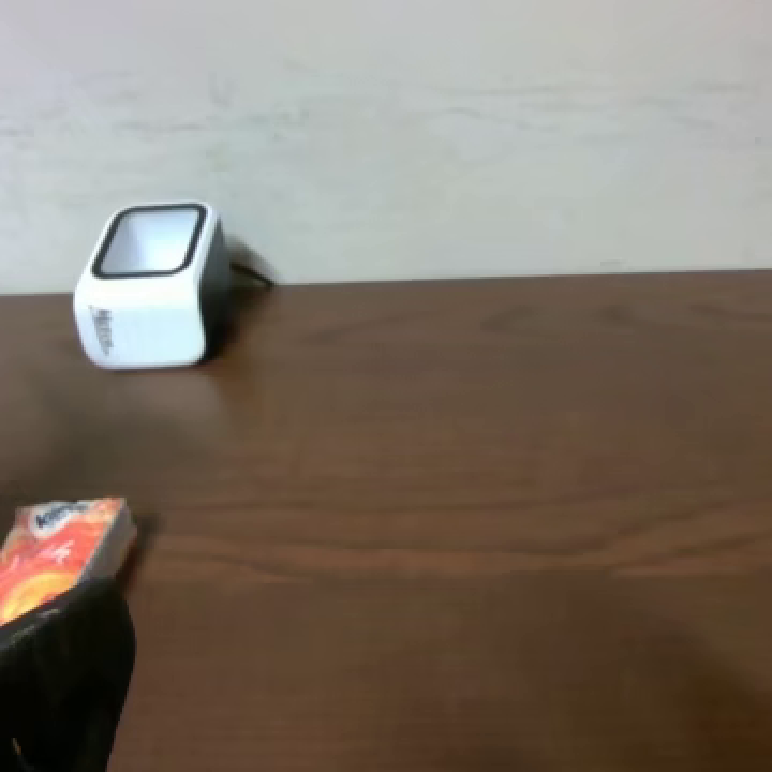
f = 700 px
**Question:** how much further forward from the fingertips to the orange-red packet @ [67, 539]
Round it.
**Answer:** Around 7 inches to go.

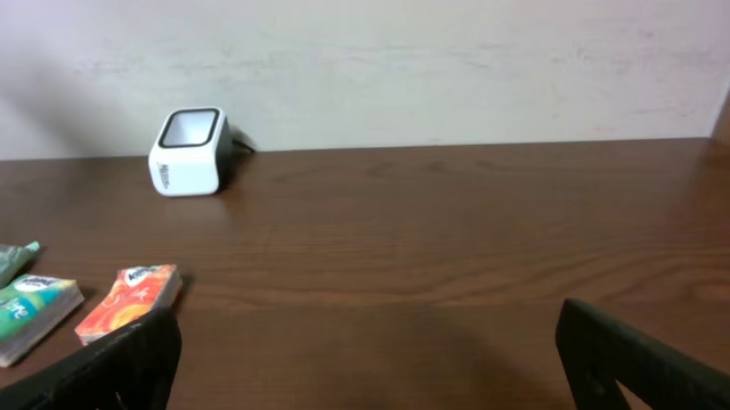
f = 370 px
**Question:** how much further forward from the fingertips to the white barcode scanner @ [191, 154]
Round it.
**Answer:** Around 15 inches to go.

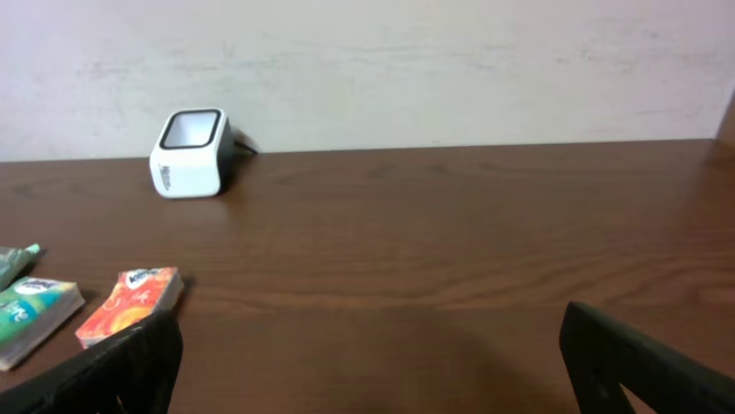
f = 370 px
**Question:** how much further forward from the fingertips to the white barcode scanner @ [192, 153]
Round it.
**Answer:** Around 15 inches to go.

